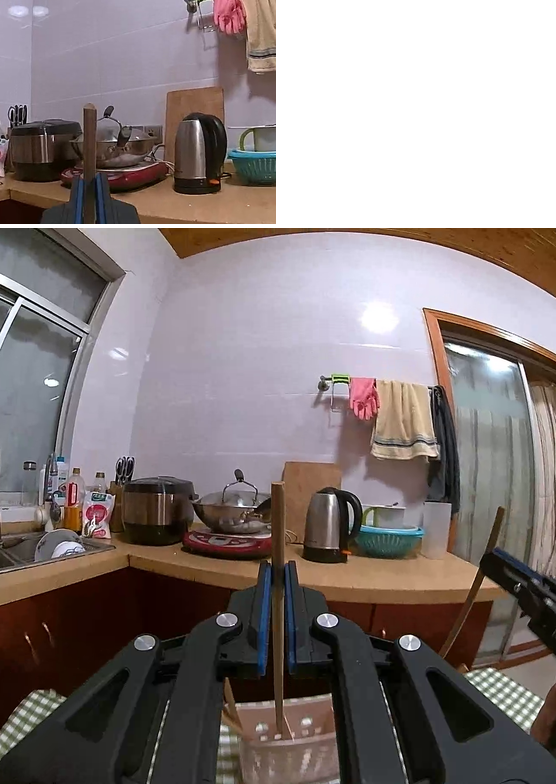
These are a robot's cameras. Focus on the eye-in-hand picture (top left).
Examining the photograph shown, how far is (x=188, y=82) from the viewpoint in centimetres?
113.9

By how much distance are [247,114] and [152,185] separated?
48.5 cm

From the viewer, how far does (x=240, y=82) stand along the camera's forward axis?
1.028 meters

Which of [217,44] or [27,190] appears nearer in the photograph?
[27,190]

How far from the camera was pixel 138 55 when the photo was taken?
126.0 centimetres

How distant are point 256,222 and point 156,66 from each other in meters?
0.882

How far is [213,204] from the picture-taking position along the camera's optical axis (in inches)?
24.04

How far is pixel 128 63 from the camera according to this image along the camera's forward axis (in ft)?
4.218

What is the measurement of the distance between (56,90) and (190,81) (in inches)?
31.76

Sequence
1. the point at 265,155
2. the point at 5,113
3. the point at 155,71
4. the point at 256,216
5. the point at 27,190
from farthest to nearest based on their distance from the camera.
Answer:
the point at 5,113, the point at 155,71, the point at 27,190, the point at 265,155, the point at 256,216

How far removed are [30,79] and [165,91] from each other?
0.957 m

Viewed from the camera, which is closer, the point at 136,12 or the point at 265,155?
the point at 265,155

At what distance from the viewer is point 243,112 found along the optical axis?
1020mm

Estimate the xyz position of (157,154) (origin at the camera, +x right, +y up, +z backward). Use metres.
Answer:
(0.089, -0.186, -1.156)

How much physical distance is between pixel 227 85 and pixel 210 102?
106mm

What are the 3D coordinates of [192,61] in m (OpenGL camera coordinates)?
(0.245, 0.222, -1.134)

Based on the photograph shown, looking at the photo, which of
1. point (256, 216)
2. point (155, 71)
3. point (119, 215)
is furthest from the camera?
point (155, 71)

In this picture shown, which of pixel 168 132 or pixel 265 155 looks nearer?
pixel 265 155

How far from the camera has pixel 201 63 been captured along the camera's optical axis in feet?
3.653

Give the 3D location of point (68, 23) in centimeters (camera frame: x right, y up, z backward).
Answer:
(-40.8, 54.3, -149.7)

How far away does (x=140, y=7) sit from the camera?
1267 millimetres

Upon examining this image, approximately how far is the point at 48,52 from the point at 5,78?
1.043 feet

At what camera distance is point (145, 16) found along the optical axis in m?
1.251
